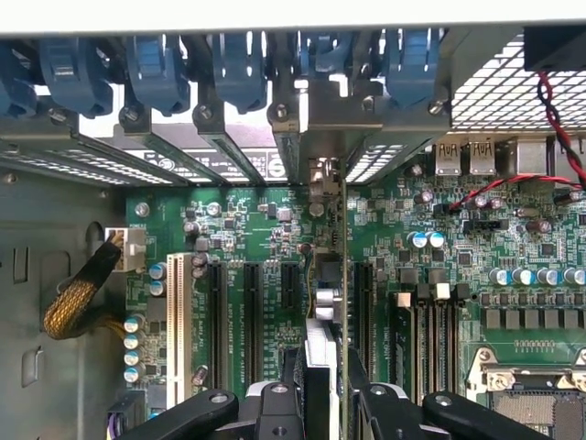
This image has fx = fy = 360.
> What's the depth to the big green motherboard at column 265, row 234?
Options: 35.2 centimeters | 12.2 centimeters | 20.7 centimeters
20.7 centimeters
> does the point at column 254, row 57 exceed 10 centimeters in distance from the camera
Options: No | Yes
No
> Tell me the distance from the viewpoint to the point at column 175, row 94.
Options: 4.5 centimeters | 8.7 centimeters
8.7 centimeters
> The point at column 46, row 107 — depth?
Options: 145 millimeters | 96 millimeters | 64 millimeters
96 millimeters
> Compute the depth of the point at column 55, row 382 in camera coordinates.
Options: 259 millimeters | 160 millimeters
160 millimeters
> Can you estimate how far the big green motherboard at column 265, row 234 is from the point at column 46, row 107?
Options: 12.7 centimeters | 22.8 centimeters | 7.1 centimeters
12.7 centimeters
